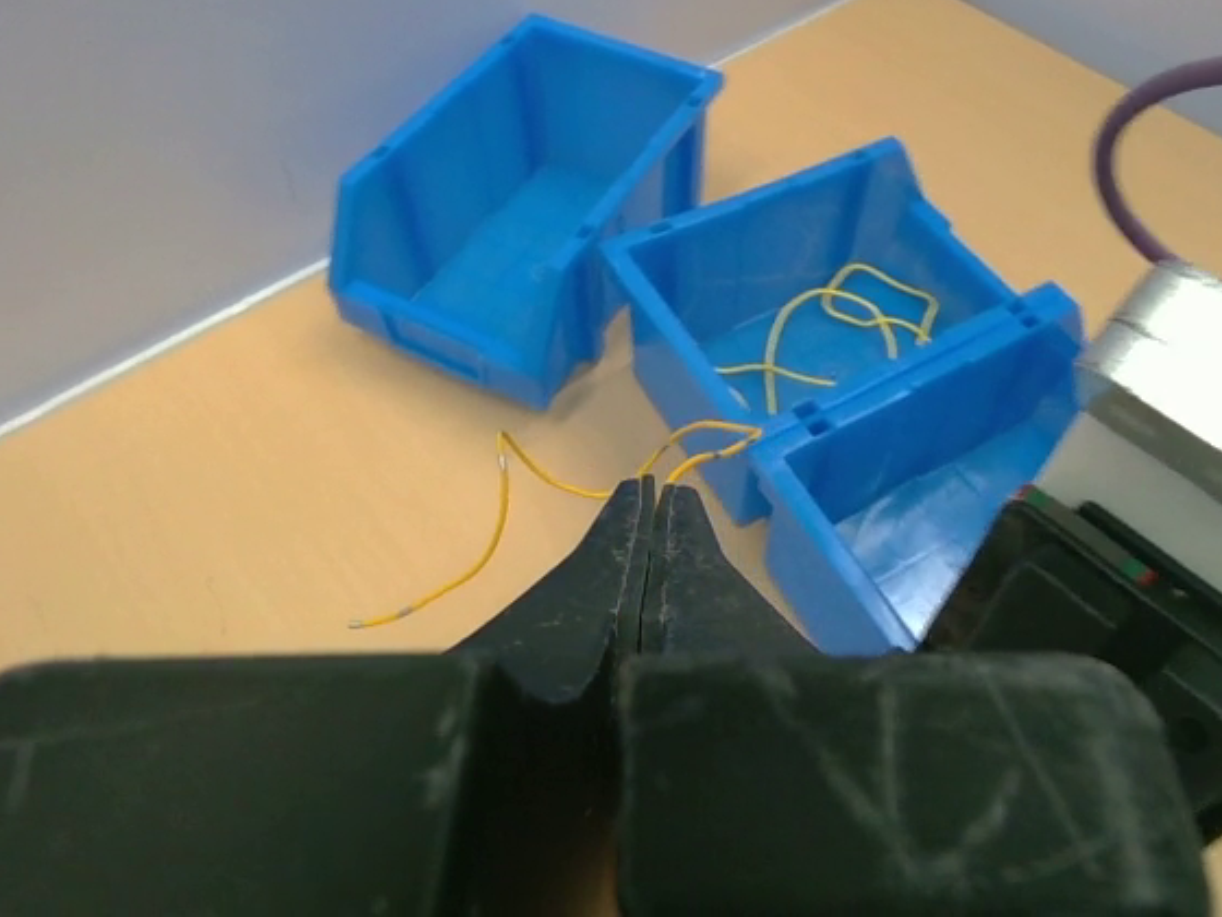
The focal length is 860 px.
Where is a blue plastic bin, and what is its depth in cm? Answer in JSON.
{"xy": [564, 143], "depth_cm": 64.0}
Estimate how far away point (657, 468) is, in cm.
51.0
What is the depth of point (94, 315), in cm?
50.7
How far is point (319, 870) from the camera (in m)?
0.03
